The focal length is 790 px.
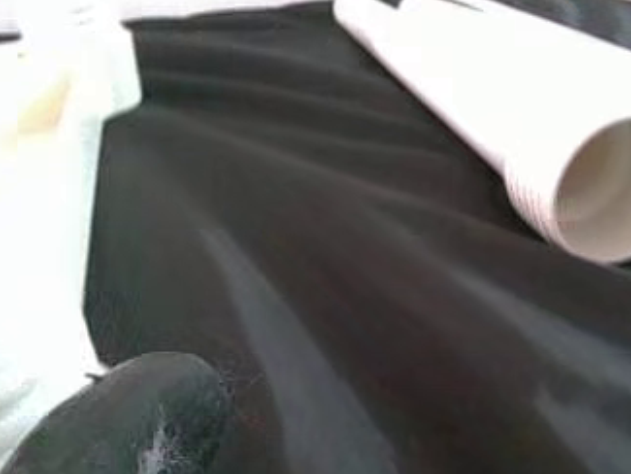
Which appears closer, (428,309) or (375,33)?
(428,309)

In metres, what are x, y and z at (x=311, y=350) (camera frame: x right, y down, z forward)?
(-0.001, 0.036, 0.246)

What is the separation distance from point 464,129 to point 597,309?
118mm

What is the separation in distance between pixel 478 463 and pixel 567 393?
3.8cm

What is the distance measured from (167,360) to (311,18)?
49.0 cm

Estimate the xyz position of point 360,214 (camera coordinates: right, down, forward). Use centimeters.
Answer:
(1.8, -0.8, 30.8)

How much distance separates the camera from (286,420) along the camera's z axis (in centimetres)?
22.0

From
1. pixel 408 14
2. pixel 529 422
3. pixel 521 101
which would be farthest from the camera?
pixel 408 14

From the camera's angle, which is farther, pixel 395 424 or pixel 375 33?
pixel 375 33

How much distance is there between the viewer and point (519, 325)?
246 mm

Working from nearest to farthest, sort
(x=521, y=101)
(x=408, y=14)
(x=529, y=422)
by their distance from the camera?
1. (x=529, y=422)
2. (x=521, y=101)
3. (x=408, y=14)

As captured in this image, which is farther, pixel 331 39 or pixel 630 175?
pixel 331 39

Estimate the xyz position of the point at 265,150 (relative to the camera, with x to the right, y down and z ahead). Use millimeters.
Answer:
(-22, -39, 373)

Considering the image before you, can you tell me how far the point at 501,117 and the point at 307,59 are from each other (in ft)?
0.639

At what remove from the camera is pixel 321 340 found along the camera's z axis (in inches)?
9.84

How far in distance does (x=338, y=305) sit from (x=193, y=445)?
17.5 centimetres

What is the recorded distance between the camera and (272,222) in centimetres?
31.4

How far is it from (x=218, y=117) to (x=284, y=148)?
0.060 m

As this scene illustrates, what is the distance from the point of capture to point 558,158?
255 millimetres

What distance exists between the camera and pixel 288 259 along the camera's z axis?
291 mm

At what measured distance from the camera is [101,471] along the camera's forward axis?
0.230 feet

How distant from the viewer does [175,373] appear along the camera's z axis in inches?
3.57

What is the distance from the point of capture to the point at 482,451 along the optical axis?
206mm
